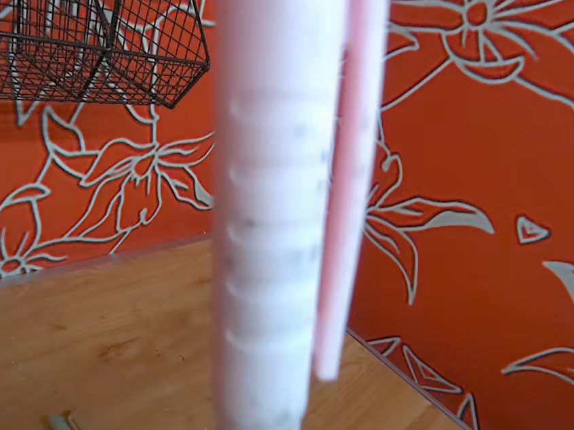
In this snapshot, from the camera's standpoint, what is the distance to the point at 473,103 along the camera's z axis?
2.284ft

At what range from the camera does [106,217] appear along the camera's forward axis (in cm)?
66.7

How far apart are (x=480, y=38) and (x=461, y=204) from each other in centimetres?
21.0

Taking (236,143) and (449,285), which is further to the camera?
(449,285)

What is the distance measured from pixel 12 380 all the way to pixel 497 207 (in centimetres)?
65.7

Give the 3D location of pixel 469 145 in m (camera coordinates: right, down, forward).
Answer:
(0.257, -0.088, 0.704)

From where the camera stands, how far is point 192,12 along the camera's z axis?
2.029 feet

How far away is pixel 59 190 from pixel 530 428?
0.749m

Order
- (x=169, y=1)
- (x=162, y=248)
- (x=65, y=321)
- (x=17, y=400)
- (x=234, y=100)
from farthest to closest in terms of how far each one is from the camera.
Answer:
(x=162, y=248) > (x=169, y=1) > (x=65, y=321) > (x=17, y=400) > (x=234, y=100)

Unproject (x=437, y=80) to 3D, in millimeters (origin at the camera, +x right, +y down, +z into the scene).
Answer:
(213, -178, 722)

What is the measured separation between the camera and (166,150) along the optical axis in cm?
70.5

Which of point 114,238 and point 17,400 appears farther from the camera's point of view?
point 114,238

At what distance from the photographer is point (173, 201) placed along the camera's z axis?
2.532ft

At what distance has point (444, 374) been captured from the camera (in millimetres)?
755

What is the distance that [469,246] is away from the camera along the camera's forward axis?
71.5 centimetres

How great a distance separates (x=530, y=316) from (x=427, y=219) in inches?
7.63

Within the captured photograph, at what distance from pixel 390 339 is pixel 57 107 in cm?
62.0

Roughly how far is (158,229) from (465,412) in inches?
22.83

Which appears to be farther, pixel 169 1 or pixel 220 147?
pixel 169 1

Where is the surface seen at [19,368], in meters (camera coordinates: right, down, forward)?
(-0.288, 0.154, 0.446)

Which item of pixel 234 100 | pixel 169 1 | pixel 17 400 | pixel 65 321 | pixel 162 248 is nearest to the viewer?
pixel 234 100

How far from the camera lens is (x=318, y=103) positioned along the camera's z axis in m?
0.046

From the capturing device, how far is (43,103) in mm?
520
